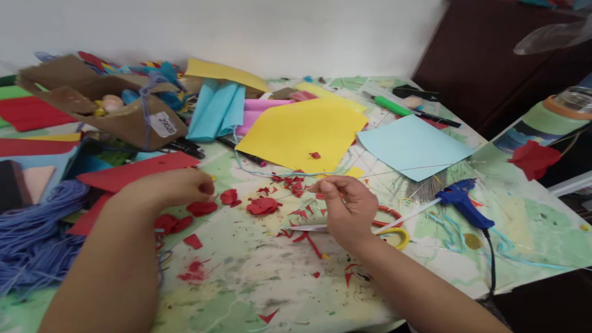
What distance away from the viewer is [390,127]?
0.535 metres

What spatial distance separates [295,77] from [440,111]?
494mm

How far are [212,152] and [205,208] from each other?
182 mm

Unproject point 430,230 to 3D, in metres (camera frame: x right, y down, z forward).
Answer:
(0.235, 0.148, 0.320)

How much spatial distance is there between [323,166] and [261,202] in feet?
0.535

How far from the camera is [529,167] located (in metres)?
0.126

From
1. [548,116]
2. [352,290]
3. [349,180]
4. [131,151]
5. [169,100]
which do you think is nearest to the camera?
[349,180]

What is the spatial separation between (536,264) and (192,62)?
968 mm

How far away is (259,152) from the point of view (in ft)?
1.497

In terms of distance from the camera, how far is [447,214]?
0.337 metres

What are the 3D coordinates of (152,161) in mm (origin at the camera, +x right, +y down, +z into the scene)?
(-269, -11, 444)

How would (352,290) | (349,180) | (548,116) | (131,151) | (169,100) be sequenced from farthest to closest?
(169,100) → (131,151) → (548,116) → (352,290) → (349,180)

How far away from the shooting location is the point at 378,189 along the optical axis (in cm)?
39.3

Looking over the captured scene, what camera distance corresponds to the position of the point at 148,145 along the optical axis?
0.462 metres

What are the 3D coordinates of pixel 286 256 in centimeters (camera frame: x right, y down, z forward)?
(-1.4, 18.3, 30.6)

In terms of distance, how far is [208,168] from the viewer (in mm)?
457

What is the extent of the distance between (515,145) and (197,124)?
66.4cm

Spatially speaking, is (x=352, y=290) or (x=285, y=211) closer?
(x=352, y=290)

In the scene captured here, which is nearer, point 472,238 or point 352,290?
point 352,290

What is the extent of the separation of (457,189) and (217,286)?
1.480 ft

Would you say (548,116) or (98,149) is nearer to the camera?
(548,116)

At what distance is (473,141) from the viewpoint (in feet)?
1.604

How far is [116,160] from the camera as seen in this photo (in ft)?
1.541
